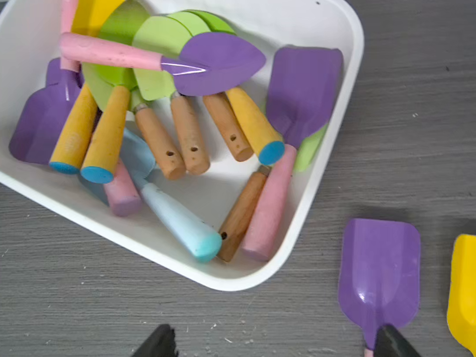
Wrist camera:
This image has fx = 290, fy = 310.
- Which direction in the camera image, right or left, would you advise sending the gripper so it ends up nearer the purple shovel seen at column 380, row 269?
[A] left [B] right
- B
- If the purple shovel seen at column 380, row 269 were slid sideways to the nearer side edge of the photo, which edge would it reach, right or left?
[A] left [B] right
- B
